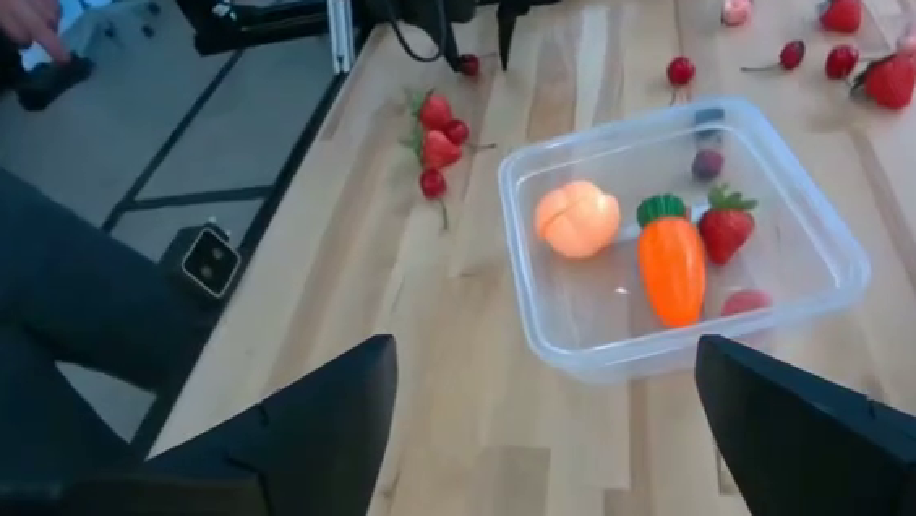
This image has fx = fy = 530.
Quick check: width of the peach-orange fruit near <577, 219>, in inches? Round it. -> 2 inches wide.
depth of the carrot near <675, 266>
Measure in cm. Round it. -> The carrot near <675, 266> sits about 31 centimeters away.
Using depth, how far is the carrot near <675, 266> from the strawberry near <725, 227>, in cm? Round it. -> About 5 centimeters apart.
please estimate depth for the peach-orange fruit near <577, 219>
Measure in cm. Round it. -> Maybe 34 centimeters.
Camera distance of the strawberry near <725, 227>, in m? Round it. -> Around 0.32 meters.
